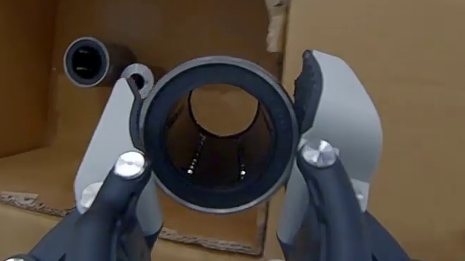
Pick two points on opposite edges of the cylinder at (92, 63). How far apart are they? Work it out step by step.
Real span: about 5.8 cm
Opposite edges: (64, 56), (121, 71)
Span in the image = sqrt((121 - 64)^2 + (71 - 56)^2) = 59 px
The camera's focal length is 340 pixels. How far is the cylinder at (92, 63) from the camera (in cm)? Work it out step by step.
Depth = focal length * real span / span in the image = 340 * 5.8 / 59 = 33.4 cm
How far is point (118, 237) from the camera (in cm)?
7.7
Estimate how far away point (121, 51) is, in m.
0.372
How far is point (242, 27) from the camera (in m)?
0.377
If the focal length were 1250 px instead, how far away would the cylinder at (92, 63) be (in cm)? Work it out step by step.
Depth = focal length * real span / span in the image = 1250 * 5.8 / 59 = 122.9 cm
